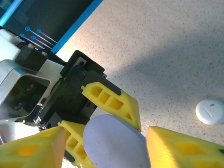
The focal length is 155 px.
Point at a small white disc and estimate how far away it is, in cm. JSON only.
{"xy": [211, 111], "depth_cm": 28.0}
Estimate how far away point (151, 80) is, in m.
0.39
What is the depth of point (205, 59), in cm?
33.6
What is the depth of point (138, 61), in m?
0.42
